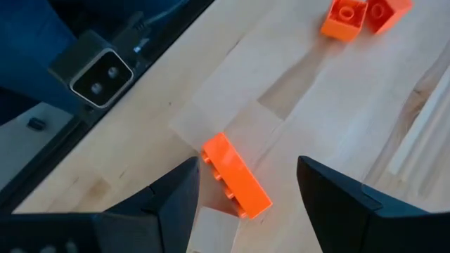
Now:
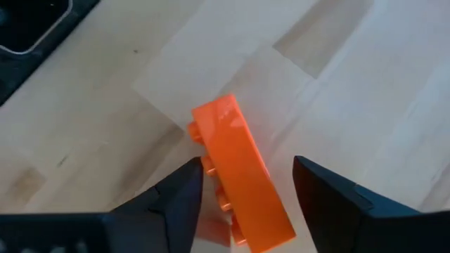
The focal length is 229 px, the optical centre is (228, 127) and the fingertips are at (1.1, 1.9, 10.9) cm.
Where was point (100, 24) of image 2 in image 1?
[148, 85]
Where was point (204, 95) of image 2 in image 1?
[213, 132]
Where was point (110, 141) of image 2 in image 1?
[152, 161]
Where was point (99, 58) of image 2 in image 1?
[146, 107]
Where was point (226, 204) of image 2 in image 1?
[231, 194]
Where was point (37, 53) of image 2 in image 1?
[109, 105]
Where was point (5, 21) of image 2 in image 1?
[100, 91]
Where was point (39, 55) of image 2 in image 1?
[109, 106]
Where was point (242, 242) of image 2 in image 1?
[244, 214]
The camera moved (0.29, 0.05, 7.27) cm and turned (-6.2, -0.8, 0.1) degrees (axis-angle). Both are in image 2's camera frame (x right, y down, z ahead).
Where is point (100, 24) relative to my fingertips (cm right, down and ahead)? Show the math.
In image 1: (148, 85)
Lens distortion: small
Corrected for the turn = (148, 85) rotated by (6.2, 0.8, -0.1) degrees = (149, 59)
Disparity in x = 149 − 100 = 49 px
Pixels from centre = 149 − 228 = -79 px
Depth = (focal length × move right − pixels from centre × move ahead) / disparity = (229 × 0.29 − (-79) × 7.27) / 49 = (66.41 − (-574.33)) / 49 = 640.74 / 49 = 13.1 cm
Right of the camera = (x − centre x) × depth / focal length = (100 − 228) × 13.1 / 229 = -7.3 cm
Down from the camera = (y − centre y) × depth / focal length = (24 − 127) × 13.1 / 229 = -5.9 cm
From the fingertips = (right, down, depth) − fingertips = (-7.3, -5.9, 13.1) − (1.1, 1.9, 10.9) = (-8.4, -7.8, 2.2) cm
If I closed now, would that point be between the fingertips? no
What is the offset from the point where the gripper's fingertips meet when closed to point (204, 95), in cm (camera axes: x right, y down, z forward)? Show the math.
In image 1: (213, 132)
Lens distortion: small
Corrected for the turn = (213, 132) rotated by (6.2, 0.8, -0.1) degrees = (216, 107)
Disparity in x = 216 − 204 = 12 px
Pixels from centre = 216 − 228 = -12 px
Depth = (focal length × move right − pixels from centre × move ahead) / disparity = (229 × 0.29 − (-12) × 7.27) / 12 = (66.41 − (-87.24)) / 12 = 153.65 / 12 = 12.8 cm
Right of the camera = (x − centre x) × depth / focal length = (204 − 228) × 12.8 / 229 = -1.3 cm
Down from the camera = (y − centre y) × depth / focal length = (95 − 127) × 12.8 / 229 = -1.8 cm
From the fingertips = (right, down, depth) − fingertips = (-1.3, -1.8, 12.8) − (1.1, 1.9, 10.9) = (-2.4, -3.7, 1.9) cm
If I closed now, would that point be between the fingertips? no
